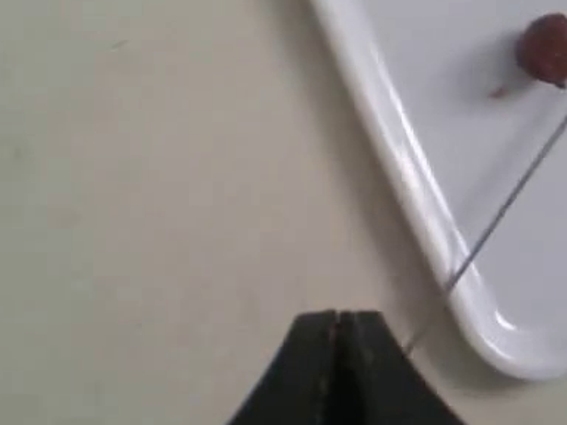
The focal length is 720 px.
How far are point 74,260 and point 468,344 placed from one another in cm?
15.4

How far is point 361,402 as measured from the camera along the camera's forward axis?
9.1cm

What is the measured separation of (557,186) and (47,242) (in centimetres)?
20.0

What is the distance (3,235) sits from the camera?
27.5cm

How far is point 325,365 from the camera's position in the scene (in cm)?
9.8

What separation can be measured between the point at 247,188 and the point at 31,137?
82 millimetres

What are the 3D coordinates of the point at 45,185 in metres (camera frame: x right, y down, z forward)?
(-0.088, -0.010, 0.277)

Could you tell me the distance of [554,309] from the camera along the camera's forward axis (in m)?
0.288

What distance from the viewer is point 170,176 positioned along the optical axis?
0.922ft

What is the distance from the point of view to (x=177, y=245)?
0.918 ft

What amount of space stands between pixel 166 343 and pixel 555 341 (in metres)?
0.152

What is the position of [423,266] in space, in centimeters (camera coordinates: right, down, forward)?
(5.5, 2.1, 28.6)

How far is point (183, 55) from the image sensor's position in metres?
0.284

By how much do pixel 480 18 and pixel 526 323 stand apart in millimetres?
126

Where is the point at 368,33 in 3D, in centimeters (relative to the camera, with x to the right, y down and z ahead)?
(3.4, -7.3, 29.0)

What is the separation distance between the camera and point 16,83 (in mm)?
279

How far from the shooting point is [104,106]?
11.05 inches

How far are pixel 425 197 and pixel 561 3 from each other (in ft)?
0.337
